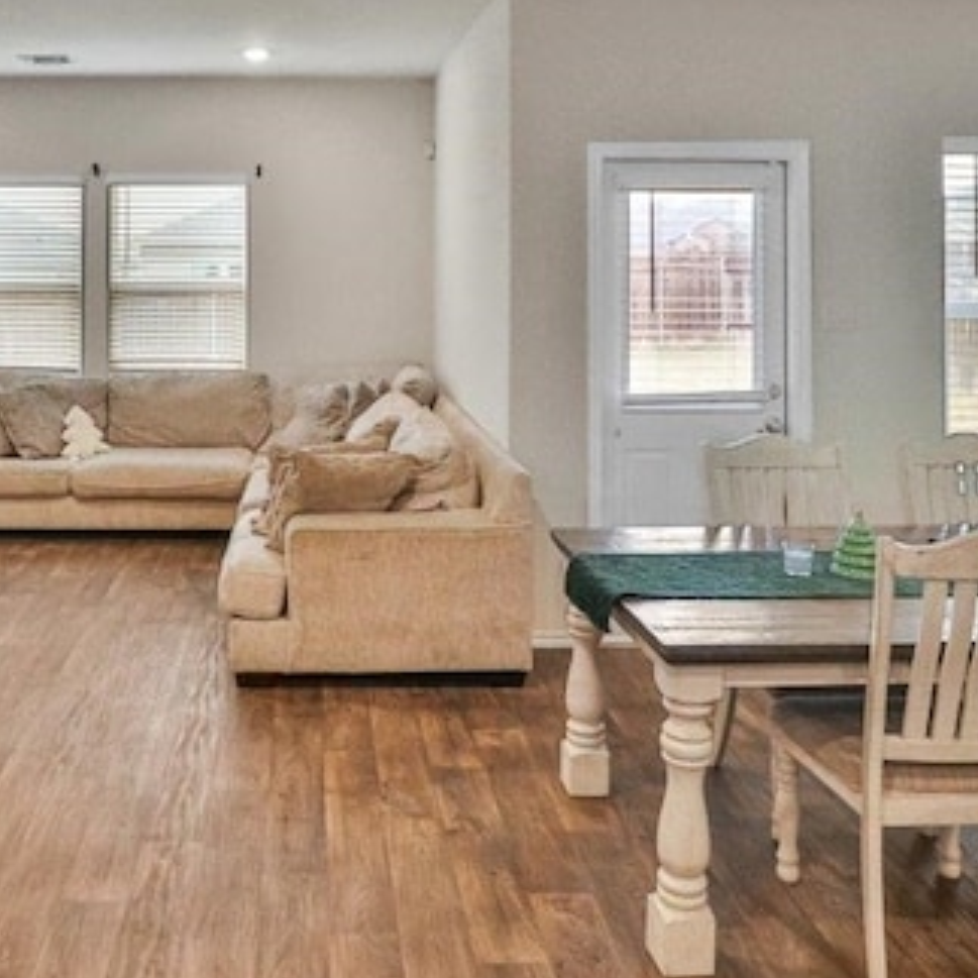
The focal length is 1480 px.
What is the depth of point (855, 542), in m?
3.482
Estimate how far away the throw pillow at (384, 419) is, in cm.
720.3
